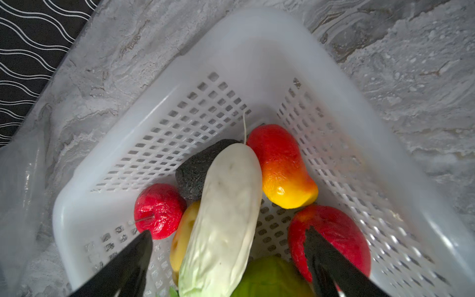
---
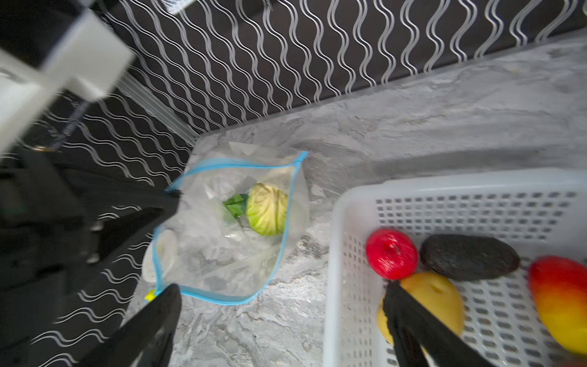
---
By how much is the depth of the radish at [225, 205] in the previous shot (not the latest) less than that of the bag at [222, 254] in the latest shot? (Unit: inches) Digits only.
12.8
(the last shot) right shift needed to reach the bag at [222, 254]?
No
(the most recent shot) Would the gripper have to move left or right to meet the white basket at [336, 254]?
right
